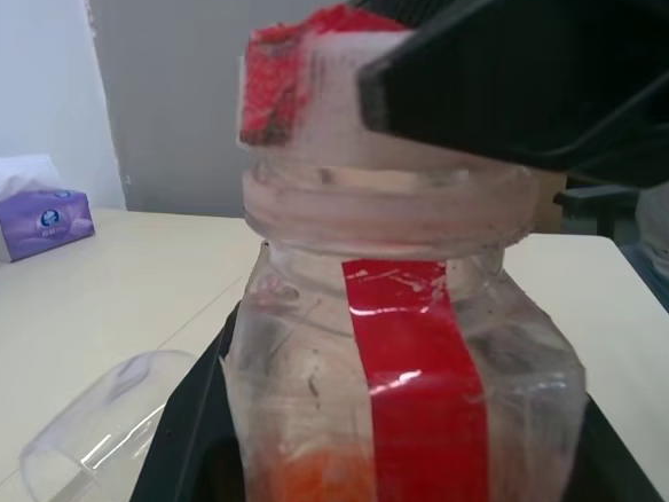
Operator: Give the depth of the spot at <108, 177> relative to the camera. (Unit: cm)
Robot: 81.4
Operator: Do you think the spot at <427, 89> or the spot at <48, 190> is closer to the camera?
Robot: spot at <427, 89>
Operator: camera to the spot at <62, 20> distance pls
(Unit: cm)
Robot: 71.4
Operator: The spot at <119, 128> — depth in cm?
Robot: 80.4
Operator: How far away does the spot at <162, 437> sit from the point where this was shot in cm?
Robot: 6.1
